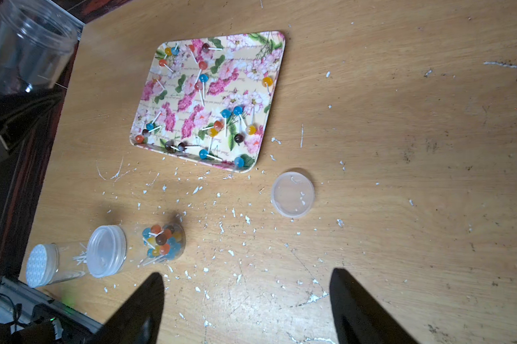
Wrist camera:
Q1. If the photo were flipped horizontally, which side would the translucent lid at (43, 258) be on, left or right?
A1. right

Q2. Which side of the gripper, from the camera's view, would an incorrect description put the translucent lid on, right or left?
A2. right

